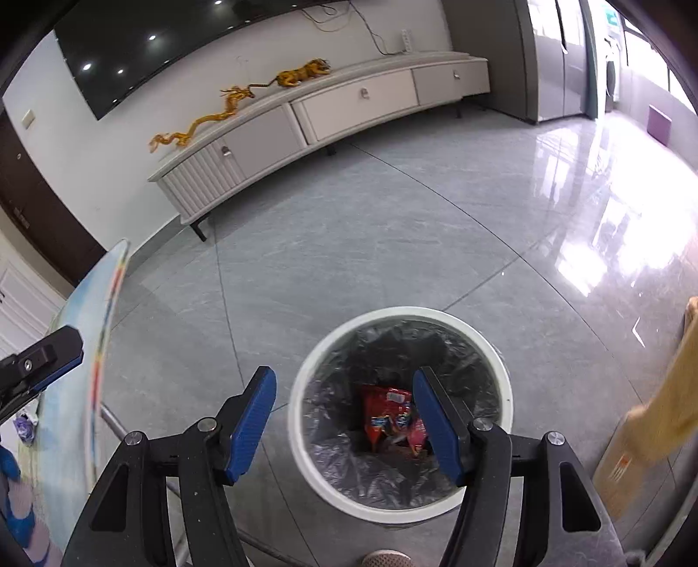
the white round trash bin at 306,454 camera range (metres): 0.263
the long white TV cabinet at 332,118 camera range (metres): 0.951
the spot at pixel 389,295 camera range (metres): 0.667
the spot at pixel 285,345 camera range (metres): 0.669
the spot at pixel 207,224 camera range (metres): 1.164
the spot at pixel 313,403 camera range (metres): 0.306
